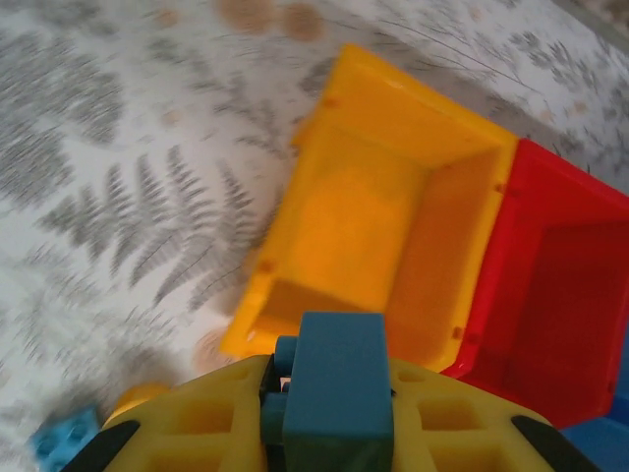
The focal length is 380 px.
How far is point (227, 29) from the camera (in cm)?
25.8
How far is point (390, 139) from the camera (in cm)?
26.4
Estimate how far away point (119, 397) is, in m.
0.230
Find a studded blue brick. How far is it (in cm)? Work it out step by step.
Location: (337, 430)
Edges: (289, 392), (390, 392)
Apparent size = 390 - 289 = 101 px
True size: about 1.8 cm
Distance from the camera = focal length * true size / apparent size = 380 * 1.8 / 101 = 6.8 cm
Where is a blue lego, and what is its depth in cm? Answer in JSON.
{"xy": [57, 442], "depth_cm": 20.4}
